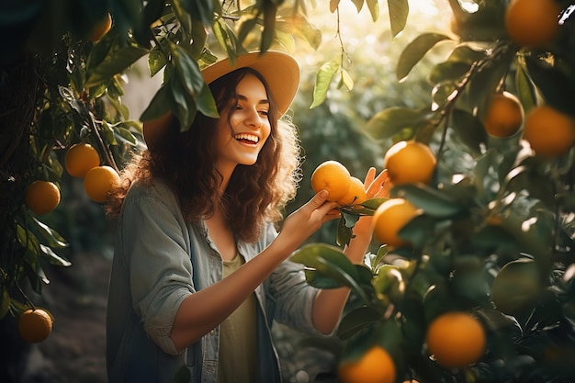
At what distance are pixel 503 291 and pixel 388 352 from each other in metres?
0.16

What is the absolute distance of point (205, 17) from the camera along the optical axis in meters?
0.84

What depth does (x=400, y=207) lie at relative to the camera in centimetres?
75

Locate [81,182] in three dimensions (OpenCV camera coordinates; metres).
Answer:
(-1.35, -0.06, 4.30)

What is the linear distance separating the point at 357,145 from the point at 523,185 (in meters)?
2.15

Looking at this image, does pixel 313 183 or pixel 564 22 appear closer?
pixel 564 22

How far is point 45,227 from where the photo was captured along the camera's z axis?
1.61m

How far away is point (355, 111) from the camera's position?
123 inches

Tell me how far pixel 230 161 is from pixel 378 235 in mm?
862

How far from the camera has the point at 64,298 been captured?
454 cm

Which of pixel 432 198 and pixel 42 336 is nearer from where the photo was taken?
pixel 432 198

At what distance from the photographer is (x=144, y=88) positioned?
4285 millimetres

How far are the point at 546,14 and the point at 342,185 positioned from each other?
24.1 inches

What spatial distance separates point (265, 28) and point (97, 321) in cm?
398

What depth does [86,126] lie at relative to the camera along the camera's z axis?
1.53 meters

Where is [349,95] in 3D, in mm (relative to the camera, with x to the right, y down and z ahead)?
(296, -460, 3129)

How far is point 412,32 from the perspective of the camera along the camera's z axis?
3.61 metres

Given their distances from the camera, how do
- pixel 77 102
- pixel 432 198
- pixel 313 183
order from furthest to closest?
pixel 77 102
pixel 313 183
pixel 432 198

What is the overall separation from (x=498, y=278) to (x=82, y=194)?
156 inches

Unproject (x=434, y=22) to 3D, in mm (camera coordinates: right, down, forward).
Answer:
(822, -949, 3680)

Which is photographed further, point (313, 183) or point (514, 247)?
point (313, 183)

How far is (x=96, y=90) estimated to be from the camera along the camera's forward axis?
1330mm

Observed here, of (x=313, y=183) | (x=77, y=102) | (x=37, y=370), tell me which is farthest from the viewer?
(x=37, y=370)
